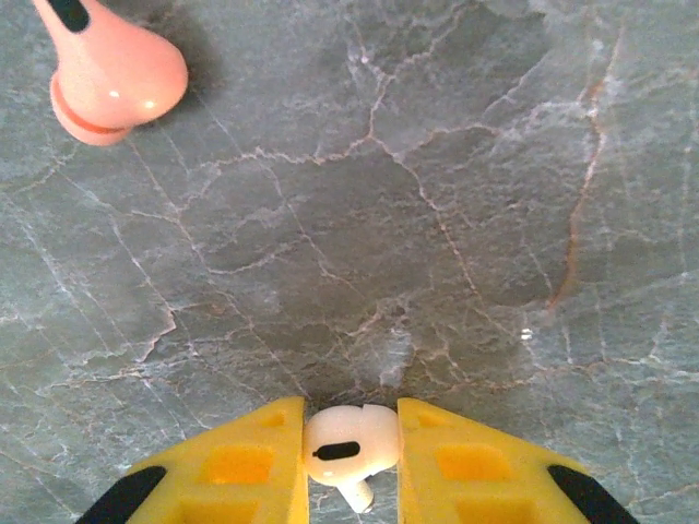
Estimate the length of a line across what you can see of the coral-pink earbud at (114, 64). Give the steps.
Real size ≈ 1.9 cm
Endpoints: (51, 76), (179, 52)
Size in the image = √((179 − 51)² + (76 − 52)²) = 130 px
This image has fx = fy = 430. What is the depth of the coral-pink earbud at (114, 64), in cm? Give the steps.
Depth = focal length × real size / size in the image = 430 × 1.9 / 130 = 6.3 cm
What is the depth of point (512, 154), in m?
0.065
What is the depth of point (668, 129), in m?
0.060
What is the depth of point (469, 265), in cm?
7.5
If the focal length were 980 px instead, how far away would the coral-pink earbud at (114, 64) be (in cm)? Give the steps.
Depth = focal length × real size / size in the image = 980 × 1.9 / 130 = 14.3 cm
